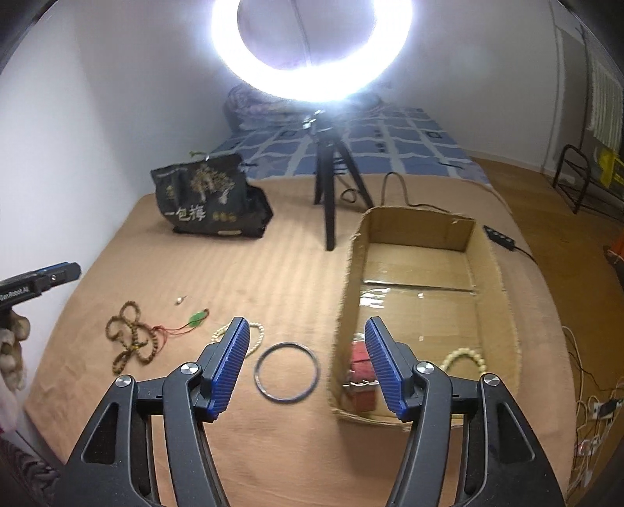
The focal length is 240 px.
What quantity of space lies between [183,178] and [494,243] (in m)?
0.559

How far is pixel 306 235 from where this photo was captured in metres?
0.395

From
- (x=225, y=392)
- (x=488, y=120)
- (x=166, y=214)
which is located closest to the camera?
(x=225, y=392)

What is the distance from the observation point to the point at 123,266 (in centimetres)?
41.5

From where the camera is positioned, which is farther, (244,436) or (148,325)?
(148,325)

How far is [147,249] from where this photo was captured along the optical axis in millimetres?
442

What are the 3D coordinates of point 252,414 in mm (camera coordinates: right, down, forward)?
(-57, 161, 207)

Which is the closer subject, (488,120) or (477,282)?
(477,282)

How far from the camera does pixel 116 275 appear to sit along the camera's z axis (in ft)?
1.306

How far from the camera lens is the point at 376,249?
1.105 ft

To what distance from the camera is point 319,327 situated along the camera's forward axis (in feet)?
0.895

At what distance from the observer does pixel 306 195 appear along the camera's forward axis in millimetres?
483

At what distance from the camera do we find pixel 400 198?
0.434m

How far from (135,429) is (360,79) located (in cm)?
33.8

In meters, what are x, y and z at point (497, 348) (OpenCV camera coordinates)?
(0.196, 0.092, 0.176)

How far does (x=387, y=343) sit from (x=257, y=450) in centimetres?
19.6

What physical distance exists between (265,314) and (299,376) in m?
0.096
